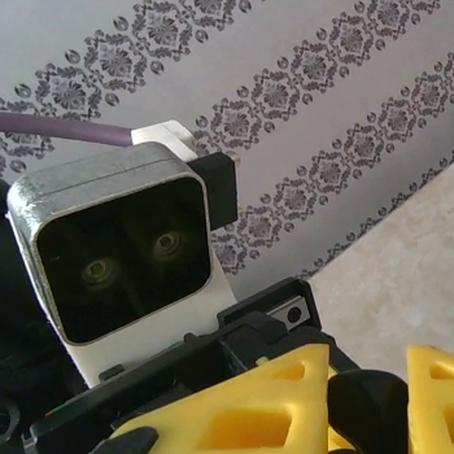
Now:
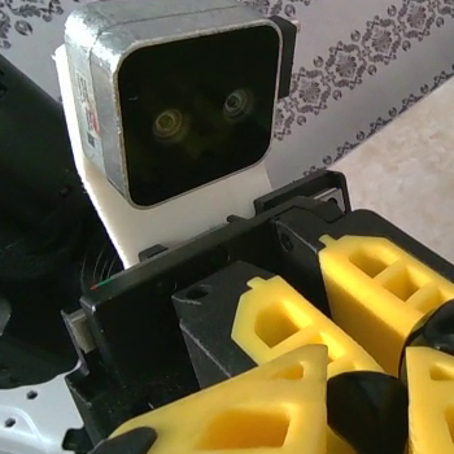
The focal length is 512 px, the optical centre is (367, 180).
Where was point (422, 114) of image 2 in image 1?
[440, 189]
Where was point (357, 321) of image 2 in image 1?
hidden
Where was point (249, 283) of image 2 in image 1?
hidden
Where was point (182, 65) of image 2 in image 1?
moved
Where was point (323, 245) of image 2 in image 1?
hidden
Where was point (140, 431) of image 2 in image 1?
on the gripper
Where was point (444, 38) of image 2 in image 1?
out of view
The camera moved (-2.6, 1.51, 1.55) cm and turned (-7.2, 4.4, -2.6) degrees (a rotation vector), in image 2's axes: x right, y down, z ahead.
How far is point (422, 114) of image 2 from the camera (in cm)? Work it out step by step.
In image 1: (440, 189)
Lens distortion: small
Without the rotation = (440, 189) rotated by (7.2, -4.4, 2.6) degrees = (401, 127)
Parallax in x = 401 - 422 = -21 px
Pixels from centre = 401 - 367 = 34 px
Depth = (focal length · move right - pixels from centre · move ahead) / parallax = (512 · (-2.6) - 34 · 1.55) / (-21) = (-1331.2 - 52.7) / (-21) = -1383.9 / (-21) = 65.9 cm
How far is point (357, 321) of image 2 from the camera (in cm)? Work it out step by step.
In image 1: hidden, so can't triangulate
Depth ≈ 12.1 cm
